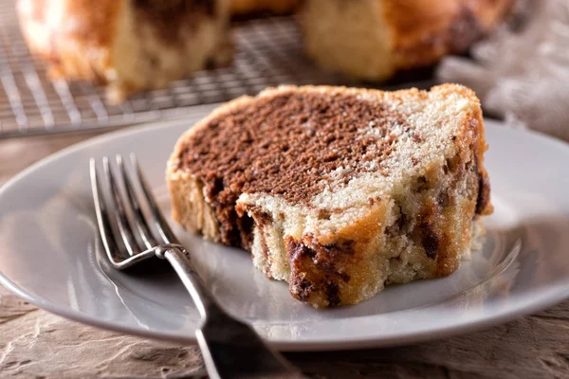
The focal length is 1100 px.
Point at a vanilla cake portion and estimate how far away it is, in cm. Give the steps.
Location: (338, 184)
Edge pixels: (170, 184), (488, 187)
Span in the image = √((488 - 170)² + (187 - 184)²) = 318 px
Actual span ≈ 9.8 cm
Depth = focal length × actual span / span in the image = 1100 × 9.8 / 318 = 33.9 cm
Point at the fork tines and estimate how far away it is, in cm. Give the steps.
Location: (120, 211)
Edge pixels: (105, 156), (141, 257)
Span in the image = √((141 - 105)² + (257 - 156)²) = 107 px
Actual span ≈ 3.5 cm
Depth = focal length × actual span / span in the image = 1100 × 3.5 / 107 = 36.0 cm
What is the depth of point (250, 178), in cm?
34.9
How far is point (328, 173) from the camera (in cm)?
33.9
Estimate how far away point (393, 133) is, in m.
0.350
